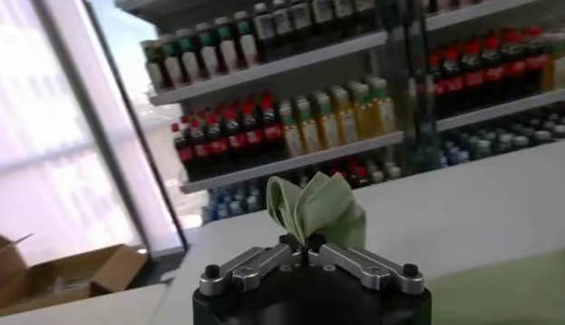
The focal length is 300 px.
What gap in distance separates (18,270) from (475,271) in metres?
2.600

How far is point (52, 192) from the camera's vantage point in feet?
6.260

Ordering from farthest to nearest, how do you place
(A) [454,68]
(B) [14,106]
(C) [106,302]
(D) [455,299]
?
(B) [14,106] → (A) [454,68] → (C) [106,302] → (D) [455,299]

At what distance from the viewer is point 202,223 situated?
4.181 ft

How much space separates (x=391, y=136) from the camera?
110.8cm

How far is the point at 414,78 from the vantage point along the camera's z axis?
37.97 inches

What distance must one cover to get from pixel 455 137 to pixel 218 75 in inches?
40.14

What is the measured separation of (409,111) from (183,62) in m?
0.827

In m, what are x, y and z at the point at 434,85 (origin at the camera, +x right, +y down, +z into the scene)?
(0.548, -0.275, 1.073)

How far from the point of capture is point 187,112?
57.39 inches

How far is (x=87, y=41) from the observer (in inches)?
63.65

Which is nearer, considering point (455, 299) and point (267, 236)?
point (455, 299)

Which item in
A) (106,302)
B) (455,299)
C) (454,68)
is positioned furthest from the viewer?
(454,68)

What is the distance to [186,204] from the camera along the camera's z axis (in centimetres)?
183.3

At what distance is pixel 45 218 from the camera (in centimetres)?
196.5

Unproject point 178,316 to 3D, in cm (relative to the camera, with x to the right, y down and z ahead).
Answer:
(-14.5, 21.4, 41.1)

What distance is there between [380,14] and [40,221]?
2.342m

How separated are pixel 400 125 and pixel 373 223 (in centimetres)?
71.5

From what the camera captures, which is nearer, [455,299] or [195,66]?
[455,299]

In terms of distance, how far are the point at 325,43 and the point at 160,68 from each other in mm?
612

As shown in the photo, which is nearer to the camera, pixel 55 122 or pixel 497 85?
pixel 497 85

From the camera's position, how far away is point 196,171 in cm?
120.5

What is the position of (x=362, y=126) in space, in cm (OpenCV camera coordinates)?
(30.1, -13.5, 113.3)
